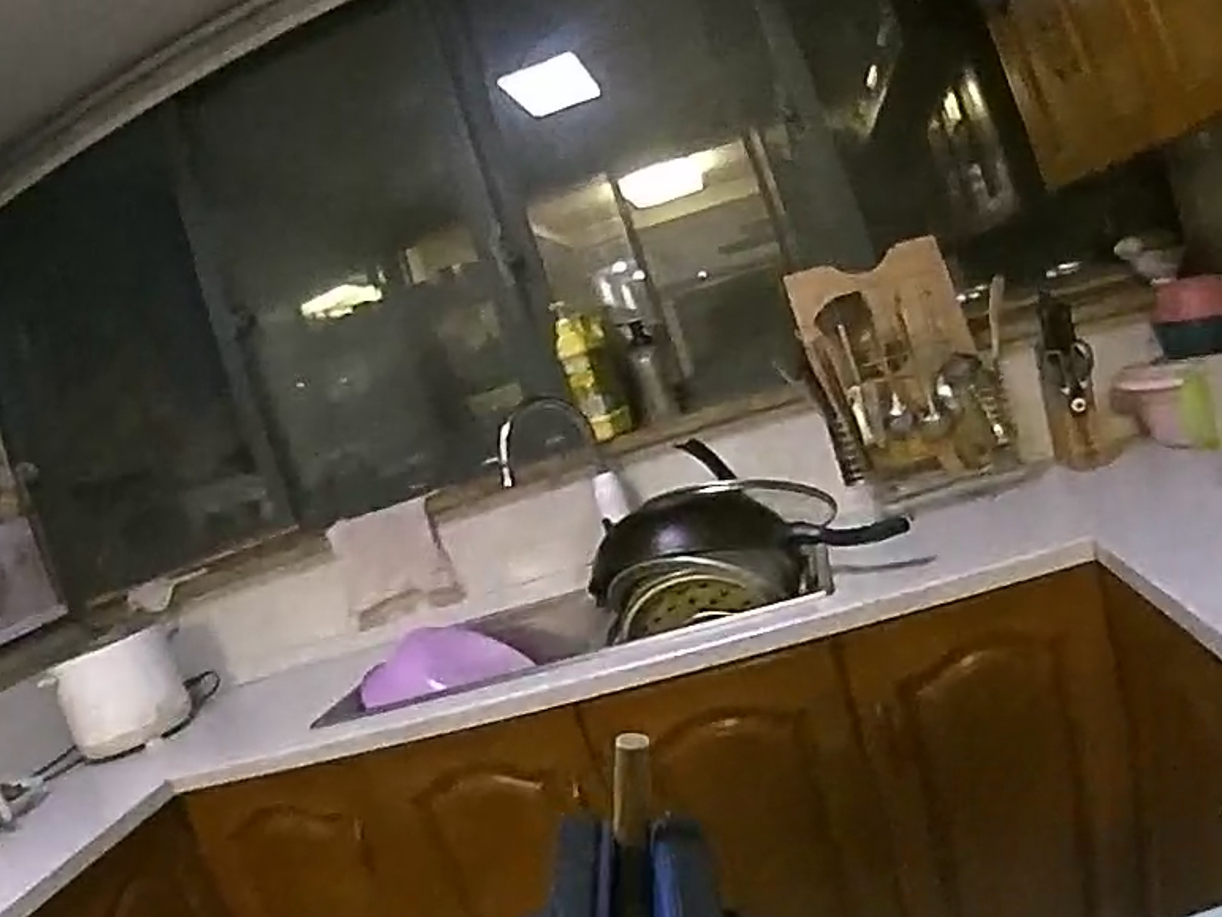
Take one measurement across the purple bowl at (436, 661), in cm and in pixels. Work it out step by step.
Actual size ≈ 23.6 cm
Edges: (363, 678), (503, 642)
Size in the image = sqrt((503 - 363)^2 + (678 - 642)^2) = 145 px
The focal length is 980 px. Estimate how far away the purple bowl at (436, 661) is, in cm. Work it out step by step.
Depth = focal length * actual size / size in the image = 980 * 23.6 / 145 = 159.5 cm
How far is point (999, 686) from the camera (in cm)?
119.7
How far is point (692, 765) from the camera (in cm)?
128.7
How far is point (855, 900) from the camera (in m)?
1.302
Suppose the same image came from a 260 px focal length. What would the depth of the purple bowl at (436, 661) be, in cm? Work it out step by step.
Depth = focal length * actual size / size in the image = 260 * 23.6 / 145 = 42.3 cm
